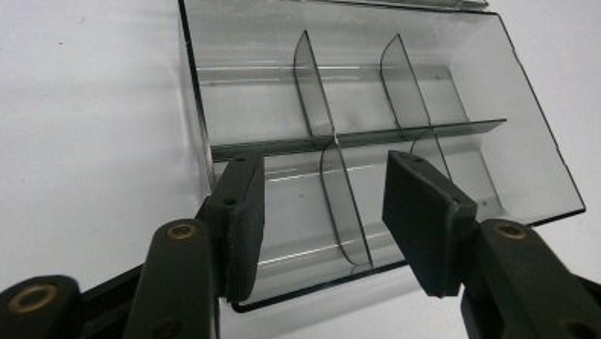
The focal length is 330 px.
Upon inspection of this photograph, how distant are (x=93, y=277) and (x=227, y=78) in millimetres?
109

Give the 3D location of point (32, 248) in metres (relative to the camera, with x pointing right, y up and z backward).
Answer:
(-0.102, -0.030, -0.126)

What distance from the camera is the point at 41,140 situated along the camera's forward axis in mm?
139

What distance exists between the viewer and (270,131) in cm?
17.2

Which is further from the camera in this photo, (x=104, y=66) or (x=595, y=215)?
(x=595, y=215)

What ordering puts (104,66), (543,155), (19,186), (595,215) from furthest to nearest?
(595,215) → (543,155) → (104,66) → (19,186)

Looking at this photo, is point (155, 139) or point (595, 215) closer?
point (155, 139)

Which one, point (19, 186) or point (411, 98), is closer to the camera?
point (19, 186)

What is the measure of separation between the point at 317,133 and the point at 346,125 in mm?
26

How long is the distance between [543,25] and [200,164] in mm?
321

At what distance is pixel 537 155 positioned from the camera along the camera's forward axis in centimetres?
18.2

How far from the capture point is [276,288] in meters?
0.15

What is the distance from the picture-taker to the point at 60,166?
5.42 inches

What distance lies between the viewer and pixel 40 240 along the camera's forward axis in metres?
0.13

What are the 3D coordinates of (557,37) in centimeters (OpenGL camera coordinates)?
(22.8, 11.7, -29.1)

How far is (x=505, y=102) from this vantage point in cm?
19.6

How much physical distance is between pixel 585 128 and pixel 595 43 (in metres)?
0.11

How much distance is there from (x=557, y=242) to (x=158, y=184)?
243 mm

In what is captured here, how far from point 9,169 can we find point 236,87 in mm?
102

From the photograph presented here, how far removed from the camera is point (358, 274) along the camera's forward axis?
116mm

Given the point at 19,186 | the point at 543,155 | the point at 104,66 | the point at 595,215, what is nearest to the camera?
the point at 19,186

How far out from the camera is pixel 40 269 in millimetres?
124

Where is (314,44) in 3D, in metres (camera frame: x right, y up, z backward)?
(0.008, 0.069, -0.184)
